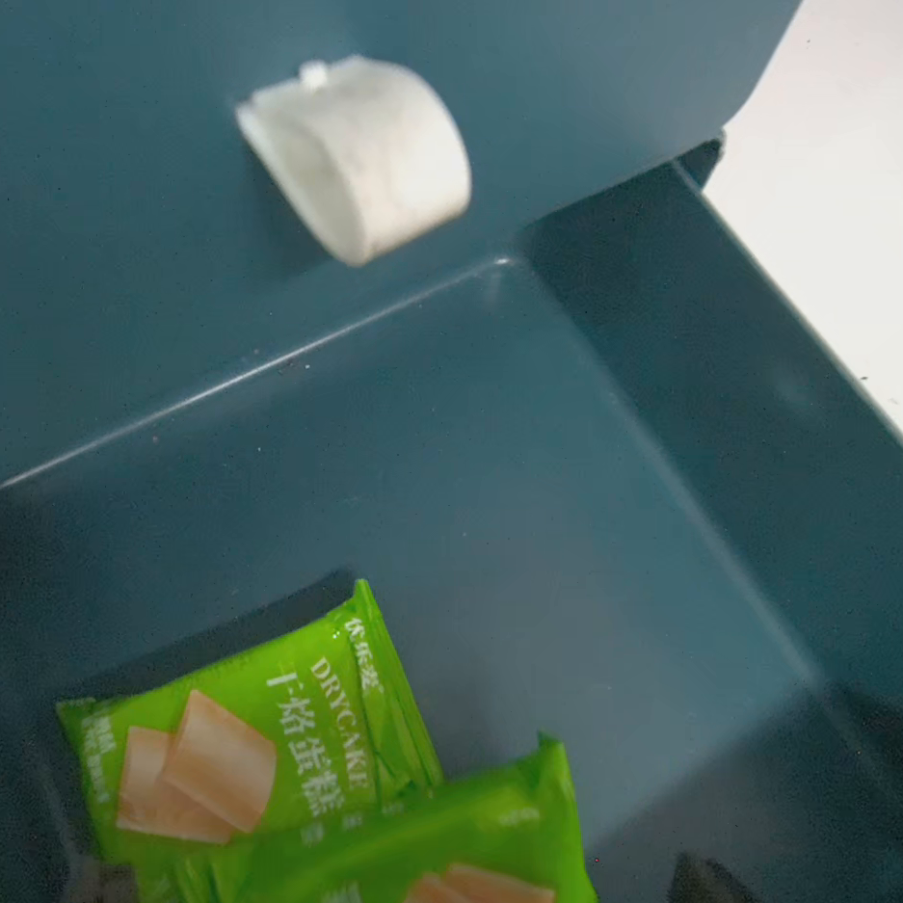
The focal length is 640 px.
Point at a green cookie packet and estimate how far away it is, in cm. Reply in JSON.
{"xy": [273, 741], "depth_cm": 15.4}
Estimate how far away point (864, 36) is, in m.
0.290
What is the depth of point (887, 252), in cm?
23.7
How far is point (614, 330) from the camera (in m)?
0.190
